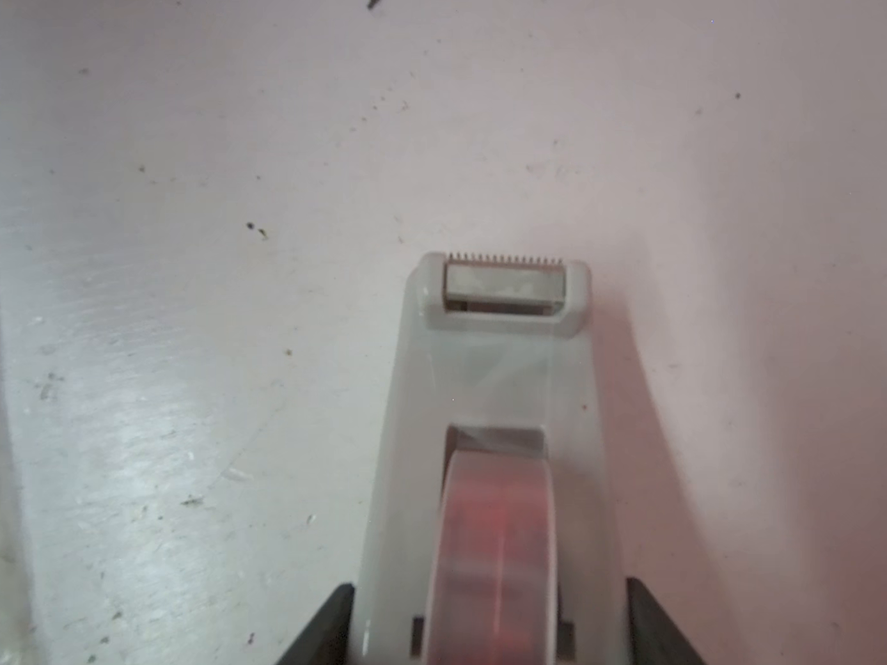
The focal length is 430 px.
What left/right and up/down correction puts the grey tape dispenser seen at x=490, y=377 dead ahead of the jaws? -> 0.002 meters to the left, 0.040 meters up
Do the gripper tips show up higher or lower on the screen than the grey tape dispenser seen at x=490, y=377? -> lower
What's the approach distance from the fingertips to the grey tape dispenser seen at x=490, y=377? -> 0.024 meters
